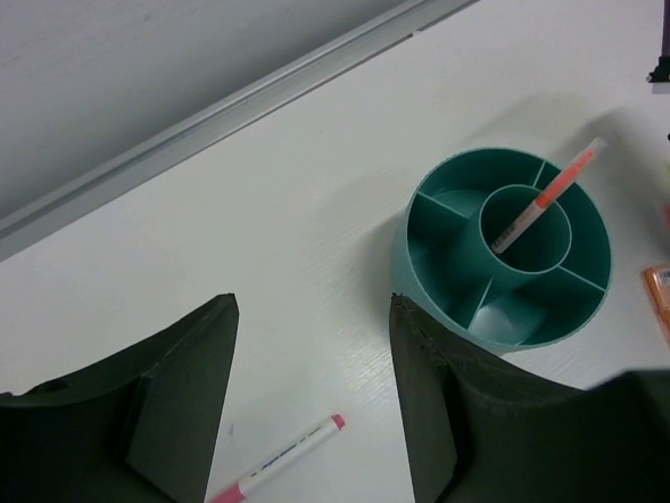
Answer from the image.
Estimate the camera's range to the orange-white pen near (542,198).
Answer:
29.2 centimeters
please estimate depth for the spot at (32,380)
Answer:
35.4 centimeters
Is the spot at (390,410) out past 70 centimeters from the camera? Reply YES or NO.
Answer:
NO
